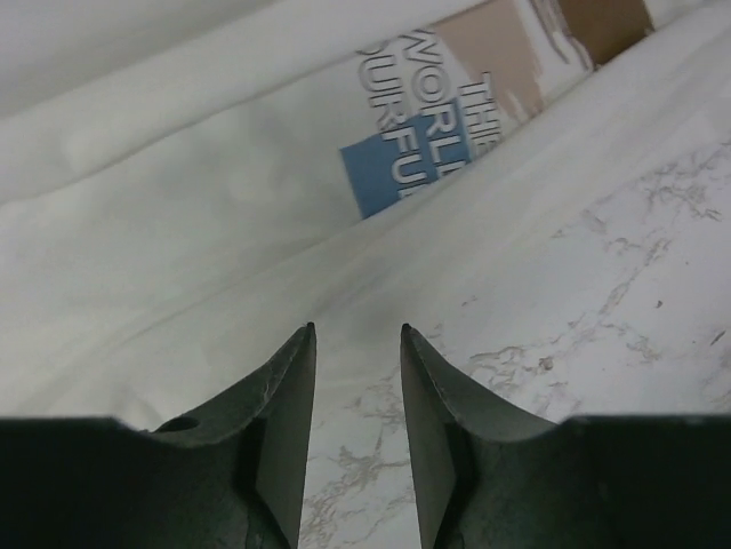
is the camera less than 40 centimetres away from the spot at pixel (374, 150)
(Y/N)
=> Y
Ranking the spot at pixel (173, 372) and the spot at pixel (608, 304) by distance from the camera, which comes out farther?
=> Farther: the spot at pixel (608, 304)
Estimate the distance between the camera and the spot at pixel (343, 257). [centimeters] Round it.
=> I'd estimate 17 centimetres.
